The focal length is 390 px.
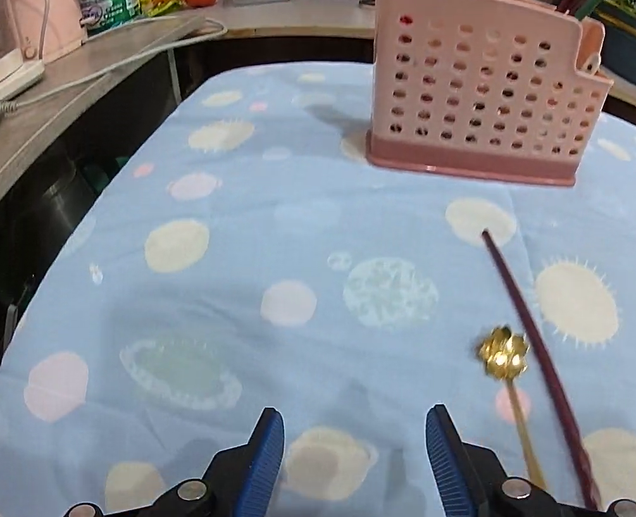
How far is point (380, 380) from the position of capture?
0.173m

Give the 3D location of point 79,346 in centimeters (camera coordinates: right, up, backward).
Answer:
(-13.9, -4.5, -19.0)

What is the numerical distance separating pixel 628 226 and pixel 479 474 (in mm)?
291

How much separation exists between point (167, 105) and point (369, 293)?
0.543 m

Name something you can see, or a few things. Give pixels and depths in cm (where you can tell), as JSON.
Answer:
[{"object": "chopstick", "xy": [531, 338], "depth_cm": 18.3}, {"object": "blue planet-print cloth", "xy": [257, 256], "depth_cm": 23.1}, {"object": "counter", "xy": [35, 92]}, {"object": "pink perforated utensil holder", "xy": [478, 99], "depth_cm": 23.9}]

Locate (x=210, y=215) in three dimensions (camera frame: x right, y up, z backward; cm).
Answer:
(-7.3, 3.1, -25.9)

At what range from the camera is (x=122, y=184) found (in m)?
0.297

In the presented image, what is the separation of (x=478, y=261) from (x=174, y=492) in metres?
0.207

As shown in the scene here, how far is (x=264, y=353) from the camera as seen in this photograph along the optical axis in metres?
0.186

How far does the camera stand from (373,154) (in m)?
0.295

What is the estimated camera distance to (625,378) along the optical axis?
0.528 feet

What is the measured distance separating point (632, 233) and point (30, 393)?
43.9cm

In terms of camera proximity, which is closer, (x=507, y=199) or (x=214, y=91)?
(x=507, y=199)

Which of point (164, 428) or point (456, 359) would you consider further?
point (456, 359)

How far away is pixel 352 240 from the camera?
0.237 meters

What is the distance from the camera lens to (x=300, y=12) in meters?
0.569

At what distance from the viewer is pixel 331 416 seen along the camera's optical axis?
163mm

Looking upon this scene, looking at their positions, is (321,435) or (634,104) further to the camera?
(634,104)
